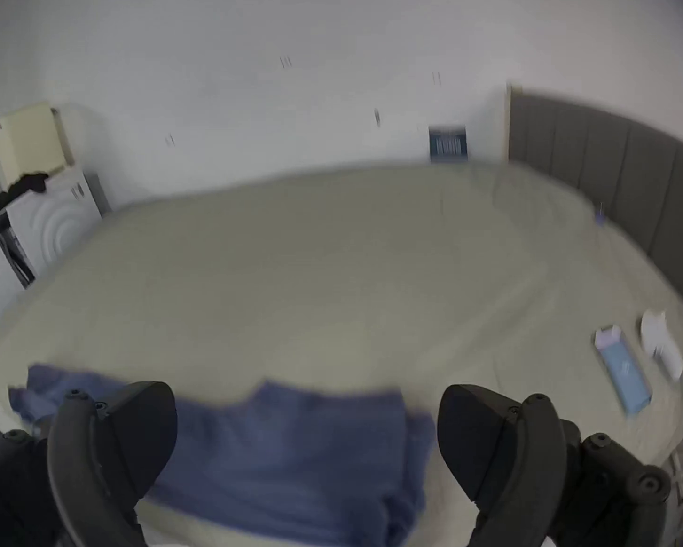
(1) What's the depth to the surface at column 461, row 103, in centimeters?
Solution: About 93.4 cm
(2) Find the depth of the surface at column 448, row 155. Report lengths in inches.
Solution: About 42.4 in
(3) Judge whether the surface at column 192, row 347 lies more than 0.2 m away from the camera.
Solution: Yes
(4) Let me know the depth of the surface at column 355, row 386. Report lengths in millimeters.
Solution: About 307 mm
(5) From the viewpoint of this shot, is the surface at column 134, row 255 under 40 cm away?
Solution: No
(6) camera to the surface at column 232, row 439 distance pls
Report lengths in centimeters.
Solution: About 25.2 cm
